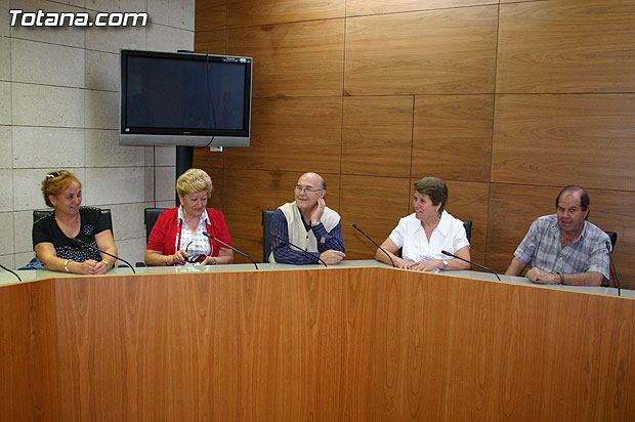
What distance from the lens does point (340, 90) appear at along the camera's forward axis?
4695mm

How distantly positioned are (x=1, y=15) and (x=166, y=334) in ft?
9.53

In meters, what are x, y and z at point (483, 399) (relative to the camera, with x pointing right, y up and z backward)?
(0.68, -0.78, -2.52)

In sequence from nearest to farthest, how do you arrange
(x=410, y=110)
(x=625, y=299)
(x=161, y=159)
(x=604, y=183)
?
(x=625, y=299) → (x=604, y=183) → (x=410, y=110) → (x=161, y=159)

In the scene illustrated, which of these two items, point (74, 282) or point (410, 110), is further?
point (410, 110)

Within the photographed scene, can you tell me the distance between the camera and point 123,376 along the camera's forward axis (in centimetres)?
241

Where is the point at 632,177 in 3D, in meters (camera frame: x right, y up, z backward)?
(1.87, 0.20, -3.64)

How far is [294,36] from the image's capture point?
4.90m

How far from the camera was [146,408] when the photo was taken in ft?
8.03

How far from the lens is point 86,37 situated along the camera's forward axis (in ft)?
15.3

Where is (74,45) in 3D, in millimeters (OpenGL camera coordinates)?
(-1826, 1242, -4605)

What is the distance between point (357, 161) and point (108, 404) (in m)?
2.77

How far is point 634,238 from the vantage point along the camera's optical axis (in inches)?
144

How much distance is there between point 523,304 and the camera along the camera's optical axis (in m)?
2.46

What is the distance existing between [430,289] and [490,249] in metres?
1.67

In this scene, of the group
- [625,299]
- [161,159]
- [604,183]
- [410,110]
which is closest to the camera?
[625,299]

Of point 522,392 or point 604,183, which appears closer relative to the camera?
point 522,392

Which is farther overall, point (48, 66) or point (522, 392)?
point (48, 66)

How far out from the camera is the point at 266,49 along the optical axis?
505cm

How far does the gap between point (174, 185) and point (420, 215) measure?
282cm

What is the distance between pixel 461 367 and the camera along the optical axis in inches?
101

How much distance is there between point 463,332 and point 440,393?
0.95 ft

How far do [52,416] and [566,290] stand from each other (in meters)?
2.02
